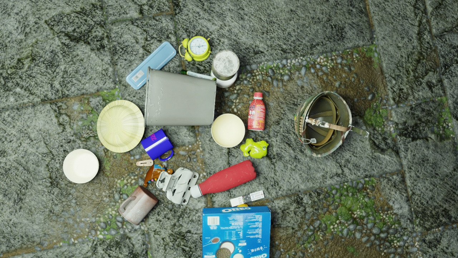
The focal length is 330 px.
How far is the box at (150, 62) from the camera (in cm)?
119.4
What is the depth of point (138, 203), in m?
1.064
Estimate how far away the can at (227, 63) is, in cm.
111.9
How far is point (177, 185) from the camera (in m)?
1.103
